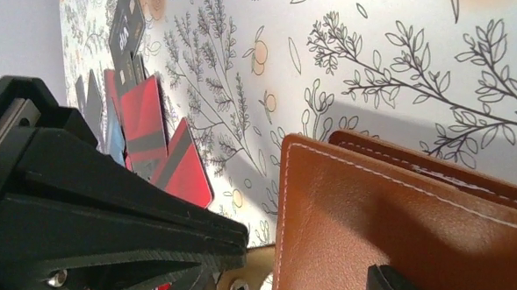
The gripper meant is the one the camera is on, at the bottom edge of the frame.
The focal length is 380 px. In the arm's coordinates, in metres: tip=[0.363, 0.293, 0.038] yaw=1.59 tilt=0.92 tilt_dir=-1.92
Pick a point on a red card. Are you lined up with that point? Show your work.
Red card: at (179, 175)
Going straight down, the gripper lands at: (340, 268)
Error right in the picture ≈ -0.152 m
Error up in the picture ≈ 0.000 m
Picture right, in the arm's axes = (cos(yaw), sin(yaw)) = (cos(1.59), sin(1.59)) = (-0.019, 1.000)
Picture up, in the arm's axes = (-sin(yaw), cos(yaw)) = (-1.000, -0.019)
Move = error right * picture right + error up * picture up = -0.152 * (-0.019, 1.000) + 0.000 * (-1.000, -0.019) = (0.003, -0.152) m
New position = tip + move = (0.363, 0.293) + (0.003, -0.152) = (0.366, 0.141) m
Distance to move = sqrt(0.003^2 + (-0.152)^2) = 0.152 m
Lined up (within 0.02 m)? 0.152 >= 0.02, so no
